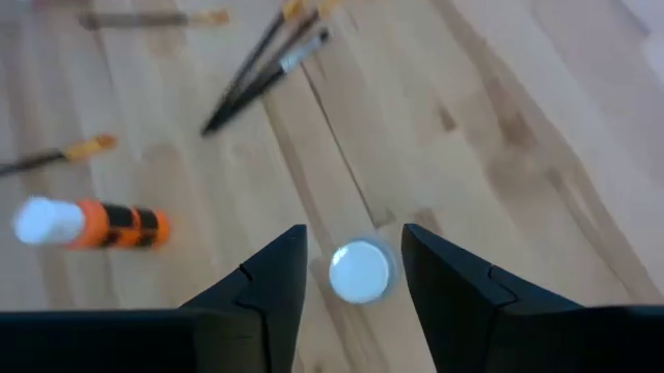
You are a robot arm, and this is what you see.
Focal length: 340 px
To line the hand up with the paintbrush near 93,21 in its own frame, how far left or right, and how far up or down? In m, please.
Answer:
left: 0.260 m, up: 0.093 m
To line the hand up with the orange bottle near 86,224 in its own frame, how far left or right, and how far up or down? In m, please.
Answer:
left: 0.166 m, down: 0.044 m
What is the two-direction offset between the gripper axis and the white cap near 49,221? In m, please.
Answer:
left: 0.174 m, down: 0.033 m
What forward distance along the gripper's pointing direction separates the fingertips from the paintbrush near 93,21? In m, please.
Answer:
about 0.294 m
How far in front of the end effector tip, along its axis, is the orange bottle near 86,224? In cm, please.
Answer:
about 9.5 cm
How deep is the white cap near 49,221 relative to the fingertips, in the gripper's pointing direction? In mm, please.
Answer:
about 78 mm
